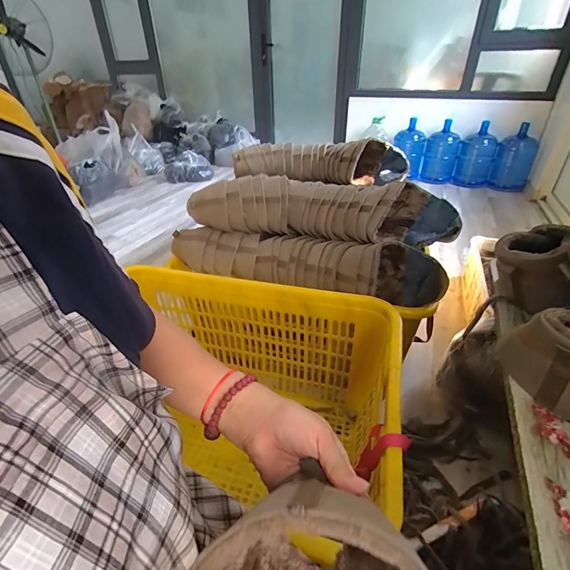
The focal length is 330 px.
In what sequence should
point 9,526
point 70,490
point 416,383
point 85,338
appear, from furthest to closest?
point 416,383 → point 85,338 → point 70,490 → point 9,526

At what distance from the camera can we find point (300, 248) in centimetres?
94.9

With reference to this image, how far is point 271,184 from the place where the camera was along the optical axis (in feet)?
3.286

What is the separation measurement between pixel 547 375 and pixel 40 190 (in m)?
0.497

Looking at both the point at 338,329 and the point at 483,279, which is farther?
the point at 483,279

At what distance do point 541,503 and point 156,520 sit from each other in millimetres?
349

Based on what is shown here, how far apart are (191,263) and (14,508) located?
891mm

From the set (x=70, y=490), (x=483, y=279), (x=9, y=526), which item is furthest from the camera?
(x=483, y=279)

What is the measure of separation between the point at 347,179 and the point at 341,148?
13.4 centimetres

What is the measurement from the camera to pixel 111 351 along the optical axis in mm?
175

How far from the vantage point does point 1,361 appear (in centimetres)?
12.9

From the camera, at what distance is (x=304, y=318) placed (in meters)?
0.839

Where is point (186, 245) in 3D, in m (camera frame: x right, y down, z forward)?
(-0.288, -0.116, 0.973)

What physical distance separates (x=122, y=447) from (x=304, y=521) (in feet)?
0.391

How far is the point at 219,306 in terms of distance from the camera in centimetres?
90.8

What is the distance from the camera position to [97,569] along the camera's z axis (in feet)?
0.436

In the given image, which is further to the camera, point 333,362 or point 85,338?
point 333,362

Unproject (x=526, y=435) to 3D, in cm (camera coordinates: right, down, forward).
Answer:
(26.8, 16.7, 37.0)

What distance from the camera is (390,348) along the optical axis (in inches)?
26.19

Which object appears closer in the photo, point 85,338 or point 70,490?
point 70,490

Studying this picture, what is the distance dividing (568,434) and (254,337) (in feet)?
2.264

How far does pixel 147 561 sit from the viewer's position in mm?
164

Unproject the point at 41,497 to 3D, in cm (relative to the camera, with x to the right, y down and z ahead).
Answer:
(-9.1, 8.0, 12.5)
